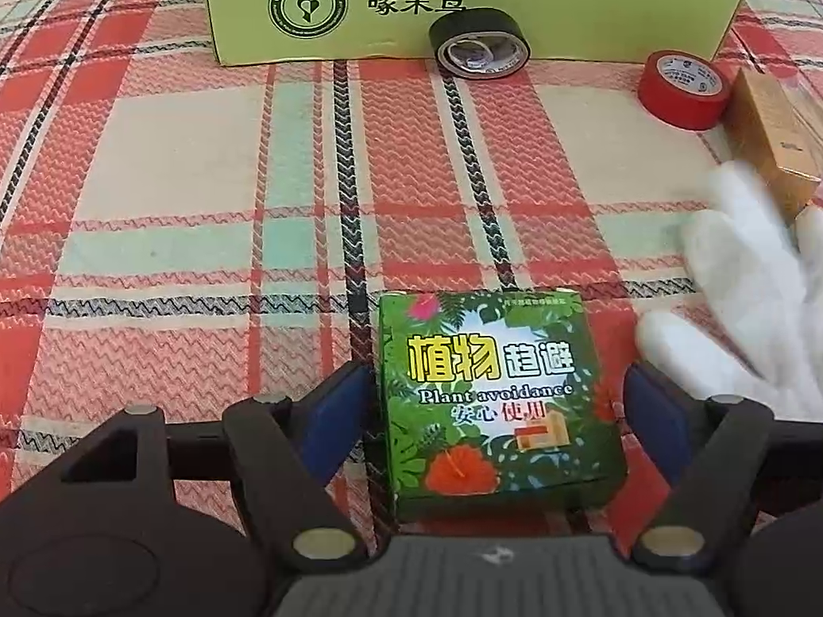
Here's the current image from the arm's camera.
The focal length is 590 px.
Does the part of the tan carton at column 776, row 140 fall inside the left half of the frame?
No
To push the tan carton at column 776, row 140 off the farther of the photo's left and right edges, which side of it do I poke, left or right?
Right
